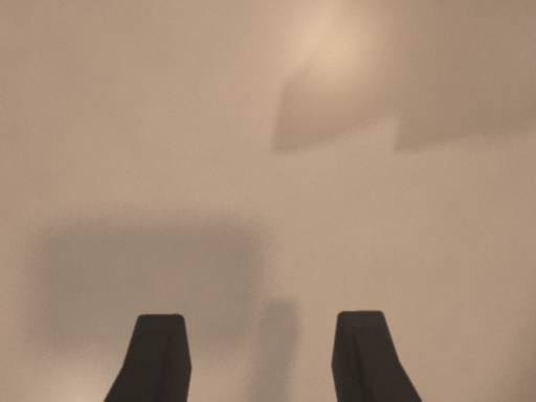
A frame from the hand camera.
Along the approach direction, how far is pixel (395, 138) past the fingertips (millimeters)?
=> I'd say 77 millimeters.
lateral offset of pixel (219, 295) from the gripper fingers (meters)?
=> For pixel (219, 295): 0.016 meters to the left.
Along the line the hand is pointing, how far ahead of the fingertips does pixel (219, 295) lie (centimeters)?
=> Close to 5.2 centimeters.
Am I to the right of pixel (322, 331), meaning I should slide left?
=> No.
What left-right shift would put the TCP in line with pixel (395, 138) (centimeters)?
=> Something like 4.9 centimeters to the right.
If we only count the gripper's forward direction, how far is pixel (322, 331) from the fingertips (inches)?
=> Pixel (322, 331) is 1.8 inches ahead.
